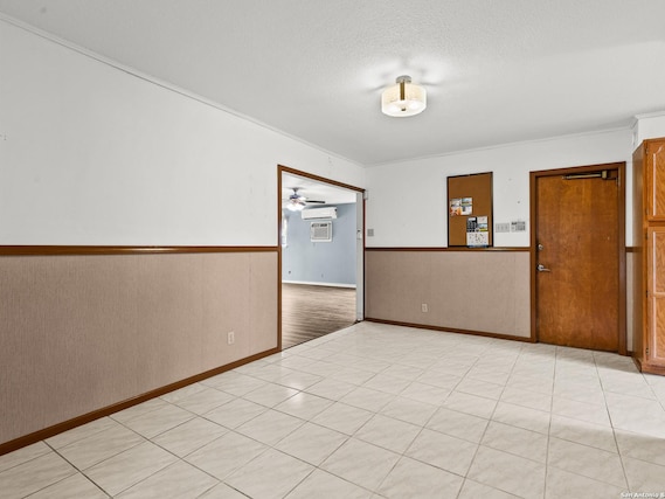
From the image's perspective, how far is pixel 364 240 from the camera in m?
5.64

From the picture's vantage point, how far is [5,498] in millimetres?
1713

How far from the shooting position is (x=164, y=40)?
7.59ft

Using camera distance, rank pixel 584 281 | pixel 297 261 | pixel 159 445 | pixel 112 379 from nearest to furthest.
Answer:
pixel 159 445
pixel 112 379
pixel 584 281
pixel 297 261

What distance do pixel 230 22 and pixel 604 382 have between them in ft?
13.2

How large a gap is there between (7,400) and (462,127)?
437 cm

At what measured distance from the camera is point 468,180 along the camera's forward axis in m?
4.67

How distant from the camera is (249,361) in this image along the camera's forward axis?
361 cm

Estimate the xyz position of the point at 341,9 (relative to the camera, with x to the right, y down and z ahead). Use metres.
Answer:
(0.06, -1.36, 1.97)

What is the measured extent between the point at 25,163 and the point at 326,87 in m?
2.13

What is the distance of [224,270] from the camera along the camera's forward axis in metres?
3.37

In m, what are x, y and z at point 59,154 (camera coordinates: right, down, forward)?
(-1.75, -0.61, 2.31)

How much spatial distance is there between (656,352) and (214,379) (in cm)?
409

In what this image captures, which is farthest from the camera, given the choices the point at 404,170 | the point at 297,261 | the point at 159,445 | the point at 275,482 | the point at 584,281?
the point at 297,261

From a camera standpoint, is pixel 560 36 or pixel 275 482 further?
pixel 560 36

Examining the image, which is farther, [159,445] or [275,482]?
[159,445]

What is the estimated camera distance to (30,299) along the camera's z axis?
2.20m

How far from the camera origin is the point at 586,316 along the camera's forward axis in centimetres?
398

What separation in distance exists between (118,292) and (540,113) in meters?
4.09

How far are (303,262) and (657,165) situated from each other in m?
9.05

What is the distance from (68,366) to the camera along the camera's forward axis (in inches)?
92.2

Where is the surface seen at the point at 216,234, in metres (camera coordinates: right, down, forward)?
(-1.08, -0.14, 3.30)
